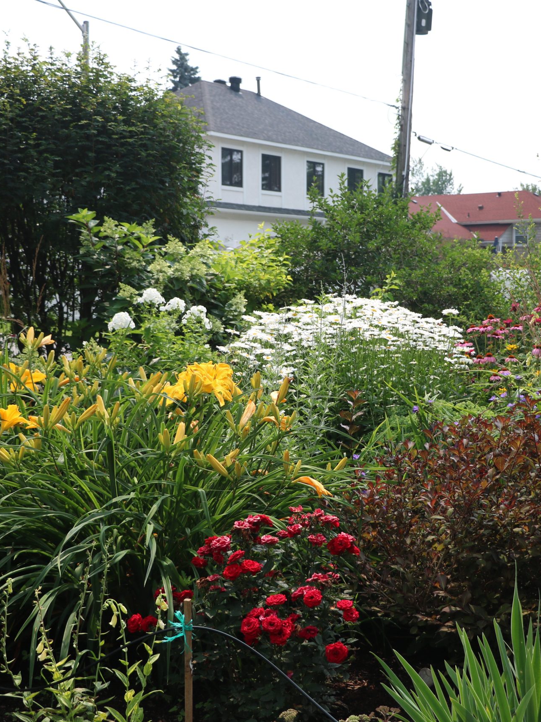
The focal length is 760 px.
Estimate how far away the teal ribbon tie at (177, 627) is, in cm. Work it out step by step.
Edges: (181, 611), (162, 642)
Actual size ≈ 9.9 cm
Apparent size = √((181 - 162)² + (642 - 611)²) = 36 px
Depth = focal length × actual size / apparent size = 760 × 9.9 / 36 = 209.0 cm
